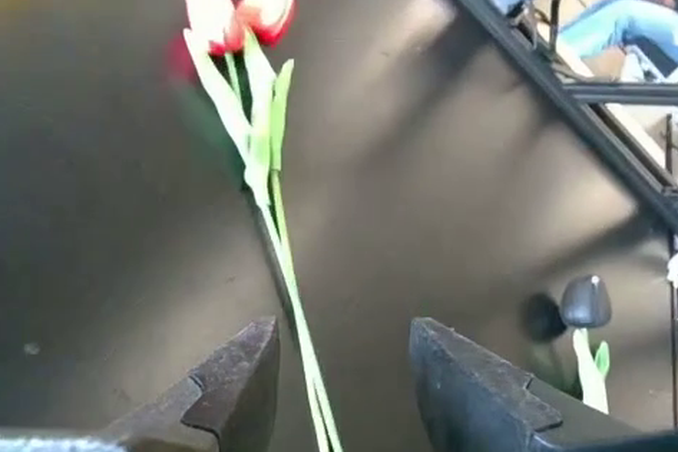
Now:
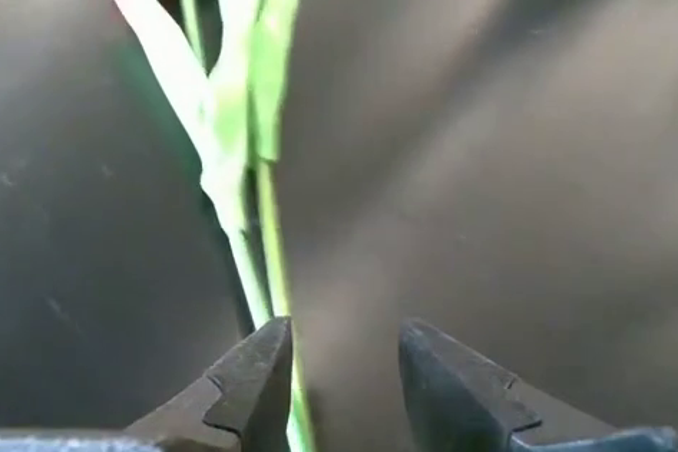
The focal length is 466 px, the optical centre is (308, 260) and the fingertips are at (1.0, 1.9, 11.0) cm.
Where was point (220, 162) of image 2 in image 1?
[255, 166]
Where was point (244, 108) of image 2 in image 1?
[268, 141]
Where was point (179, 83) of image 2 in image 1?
[227, 120]
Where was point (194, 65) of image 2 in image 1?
[239, 108]
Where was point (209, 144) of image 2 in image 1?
[251, 157]
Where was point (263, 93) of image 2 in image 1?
[275, 134]
